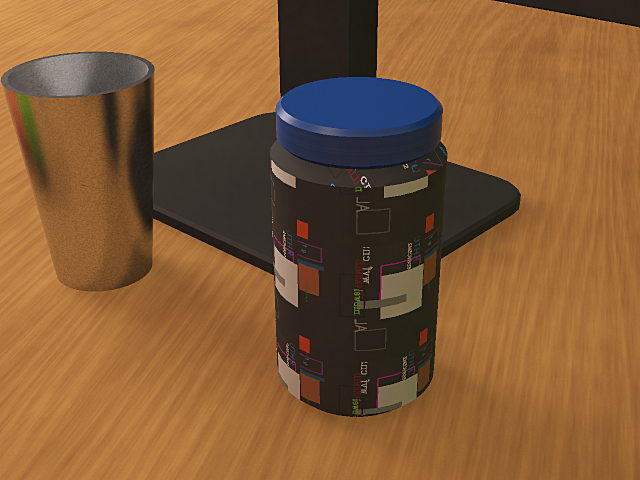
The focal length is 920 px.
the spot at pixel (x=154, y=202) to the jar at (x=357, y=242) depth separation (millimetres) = 205
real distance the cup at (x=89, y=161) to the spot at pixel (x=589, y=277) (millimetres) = 260
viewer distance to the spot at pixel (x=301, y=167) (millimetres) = 333
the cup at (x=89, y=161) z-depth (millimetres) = 429
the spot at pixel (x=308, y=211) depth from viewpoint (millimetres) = 335
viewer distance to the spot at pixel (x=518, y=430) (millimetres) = 372
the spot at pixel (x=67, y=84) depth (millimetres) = 474
